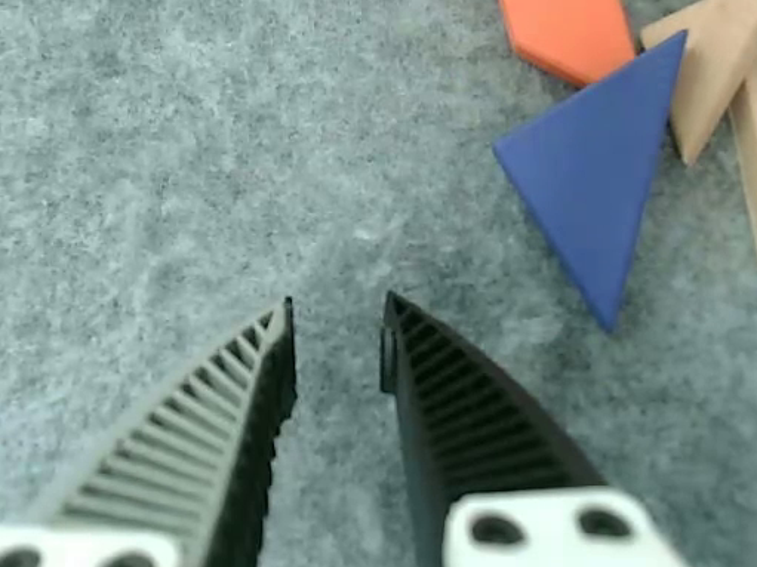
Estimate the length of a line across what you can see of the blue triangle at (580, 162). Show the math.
Physical size ≈ 3.3 cm
Endpoints: (499, 142), (651, 181)
Size in pixels = √((651 − 499)² + (181 − 142)²) = 157 px
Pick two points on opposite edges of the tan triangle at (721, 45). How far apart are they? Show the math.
Physical size ≈ 2.1 cm
Endpoints: (670, 15), (752, 63)
Size in pixels = √((752 − 670)² + (63 − 15)²) = 95 px
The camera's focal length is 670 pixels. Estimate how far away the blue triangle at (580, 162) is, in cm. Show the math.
Depth = focal length × physical size ÷ size in pixels = 670 × 3.3 ÷ 157 = 14.1 cm
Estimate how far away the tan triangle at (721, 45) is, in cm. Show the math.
Depth = focal length × physical size ÷ size in pixels = 670 × 2.1 ÷ 95 = 14.8 cm
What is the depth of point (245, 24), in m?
0.168
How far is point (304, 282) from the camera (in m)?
0.153
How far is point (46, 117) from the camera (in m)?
0.165
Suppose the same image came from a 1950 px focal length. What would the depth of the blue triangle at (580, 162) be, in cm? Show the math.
Depth = focal length × physical size ÷ size in pixels = 1950 × 3.3 ÷ 157 = 41.0 cm
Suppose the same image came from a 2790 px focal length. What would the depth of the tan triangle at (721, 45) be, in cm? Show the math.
Depth = focal length × physical size ÷ size in pixels = 2790 × 2.1 ÷ 95 = 61.7 cm
